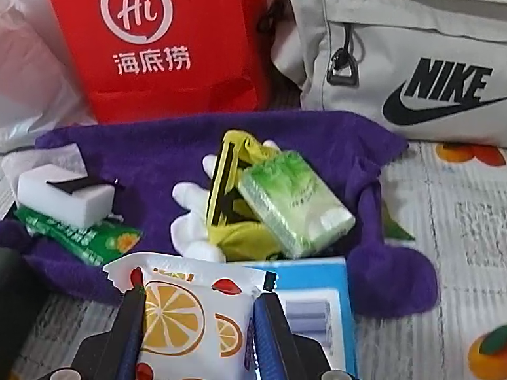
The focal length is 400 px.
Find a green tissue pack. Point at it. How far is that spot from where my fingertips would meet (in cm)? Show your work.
Where the fingertips would meet: pixel (204, 311), depth ≈ 12.9 cm
Green tissue pack: pixel (281, 188), depth ≈ 28.1 cm
Forward = object depth - fingertip depth = 28.1 - 12.9 = 15.2 cm
Right of the fingertips ≈ 5.6 cm
Down from the fingertips ≈ -4.5 cm
Straight-line distance = sqrt(forward^2 + right^2 + down^2) = sqrt(15.2^2 + 5.6^2 + (-4.5)^2) = 16.8 cm
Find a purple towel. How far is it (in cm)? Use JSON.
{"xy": [147, 155], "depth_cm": 44.6}
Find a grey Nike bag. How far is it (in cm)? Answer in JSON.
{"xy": [452, 55], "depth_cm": 31.8}
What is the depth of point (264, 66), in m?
0.450
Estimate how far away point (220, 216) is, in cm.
29.6
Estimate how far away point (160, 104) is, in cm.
47.6
